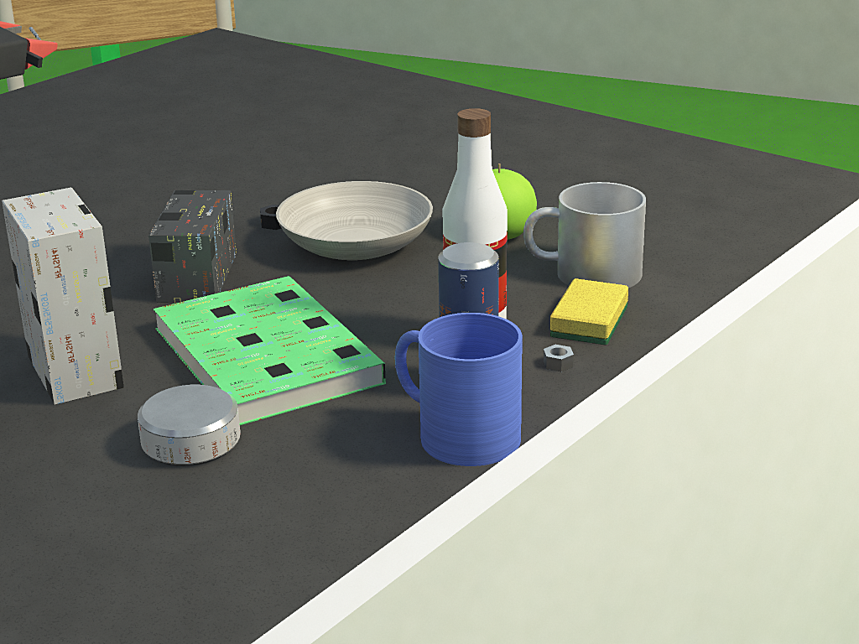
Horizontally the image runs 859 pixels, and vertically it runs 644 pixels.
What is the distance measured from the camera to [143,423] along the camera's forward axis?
119.4 cm

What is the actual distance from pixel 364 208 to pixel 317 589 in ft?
2.240

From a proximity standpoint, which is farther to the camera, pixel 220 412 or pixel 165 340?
pixel 165 340

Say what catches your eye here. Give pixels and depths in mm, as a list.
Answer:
- box (192,245): 1439 mm
- nut (558,357): 1323 mm

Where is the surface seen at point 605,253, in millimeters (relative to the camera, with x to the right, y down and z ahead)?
(180, -70, 1454)

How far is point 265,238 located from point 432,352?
20.10 inches

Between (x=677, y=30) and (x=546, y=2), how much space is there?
0.407 meters

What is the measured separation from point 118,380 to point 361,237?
1.276 feet

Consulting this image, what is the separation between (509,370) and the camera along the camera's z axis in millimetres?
1161

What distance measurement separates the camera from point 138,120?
1.986 m

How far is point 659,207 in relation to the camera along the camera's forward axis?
5.486 ft

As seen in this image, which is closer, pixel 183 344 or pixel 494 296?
pixel 494 296

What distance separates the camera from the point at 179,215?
148.1 centimetres

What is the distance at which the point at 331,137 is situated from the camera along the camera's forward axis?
6.266ft

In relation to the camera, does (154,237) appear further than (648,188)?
No

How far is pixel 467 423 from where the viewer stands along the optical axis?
1.168 meters

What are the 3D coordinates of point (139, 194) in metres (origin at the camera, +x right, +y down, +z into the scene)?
(-0.354, -0.155, 1.739)

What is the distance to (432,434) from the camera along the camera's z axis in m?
1.191
